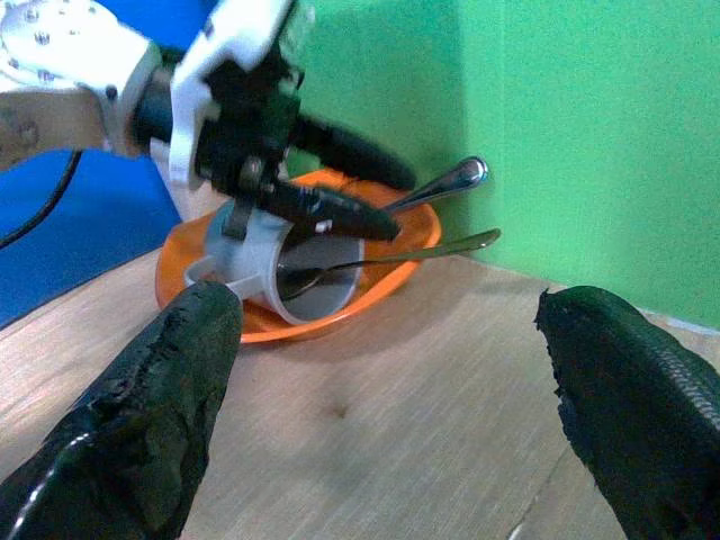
(1) Say how far the orange bowl located at 388,241 is from the surface at 378,339. A rough figure will do. Tell me briefly.
Solution: About 66 mm.
(2) Please give distance of the surface at 96,111 from the surface at 252,219. A rough figure will do. Tell me briefly.
Solution: About 94 mm.
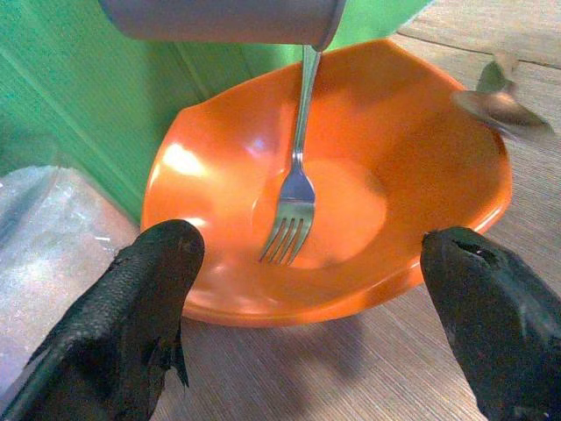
(3) Say how far the fork located at 294,189 is from the surface at 477,225. A rough figure will do. Tell me briefly.
Solution: About 129 mm.
(4) Please give distance of the surface at 12,234 from the surface at 57,131. A rough figure will do. Tell me briefly.
Solution: About 97 mm.
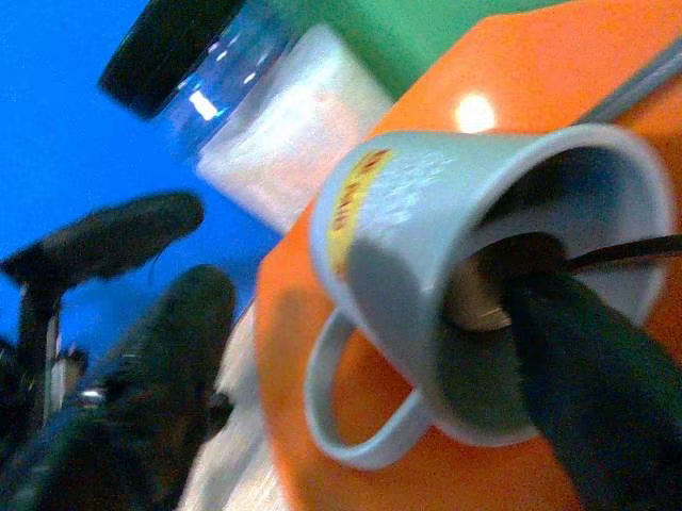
(5) Say how far the mug located at 427,229 is from the surface at 94,402. A rough figure will do. Tell me briefly.
Solution: About 70 mm.
(6) Please give distance of the surface at 346,231 from the surface at 136,99. A rough figure will do. Tell me briefly.
Solution: About 149 mm.
